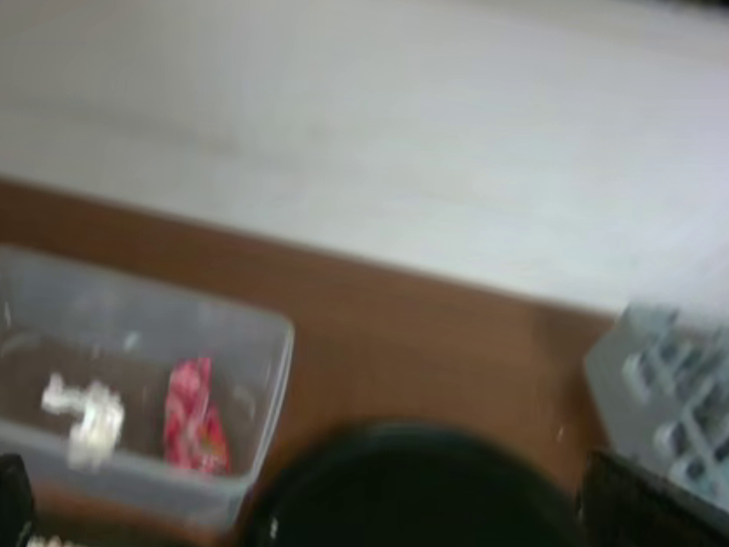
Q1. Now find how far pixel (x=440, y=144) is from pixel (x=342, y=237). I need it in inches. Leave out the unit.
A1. 7

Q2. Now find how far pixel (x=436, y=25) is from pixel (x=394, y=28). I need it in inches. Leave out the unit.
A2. 2

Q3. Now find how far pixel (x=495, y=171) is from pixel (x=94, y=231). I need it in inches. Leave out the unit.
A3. 21

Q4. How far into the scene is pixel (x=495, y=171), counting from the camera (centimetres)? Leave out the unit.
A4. 72

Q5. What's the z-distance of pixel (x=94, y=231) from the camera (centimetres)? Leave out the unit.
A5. 73

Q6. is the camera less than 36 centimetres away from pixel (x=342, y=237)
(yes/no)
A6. no

